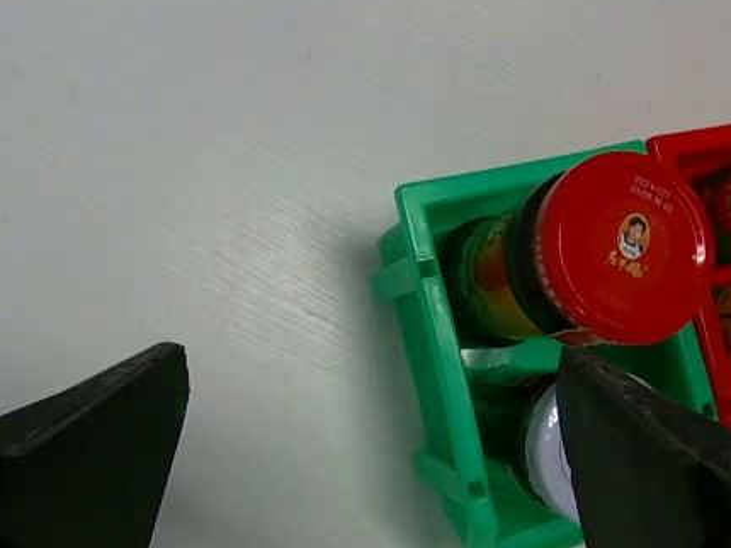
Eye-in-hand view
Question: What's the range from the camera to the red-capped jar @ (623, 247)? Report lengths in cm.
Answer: 21.7 centimeters

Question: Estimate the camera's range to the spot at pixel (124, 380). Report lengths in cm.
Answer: 11.8 centimeters

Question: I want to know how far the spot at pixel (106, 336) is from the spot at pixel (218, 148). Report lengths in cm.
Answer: 10.4 centimeters

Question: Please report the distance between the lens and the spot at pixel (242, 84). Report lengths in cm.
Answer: 33.9 centimeters

